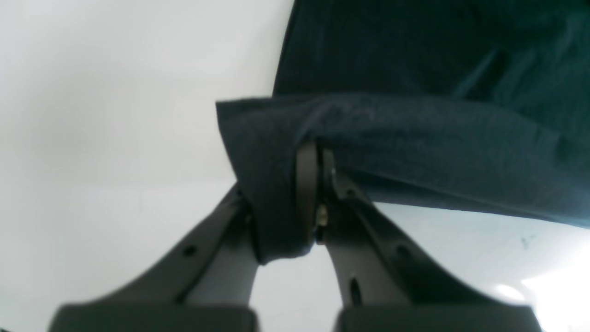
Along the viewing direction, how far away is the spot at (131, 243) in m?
0.163

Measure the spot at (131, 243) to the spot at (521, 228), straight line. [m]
0.302

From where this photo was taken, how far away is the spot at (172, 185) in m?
0.163

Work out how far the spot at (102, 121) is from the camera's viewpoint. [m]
0.152

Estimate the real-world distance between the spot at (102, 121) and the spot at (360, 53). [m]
0.162

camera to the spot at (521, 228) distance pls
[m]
0.210

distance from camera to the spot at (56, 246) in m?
0.156

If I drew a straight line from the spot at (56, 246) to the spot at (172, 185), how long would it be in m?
0.081

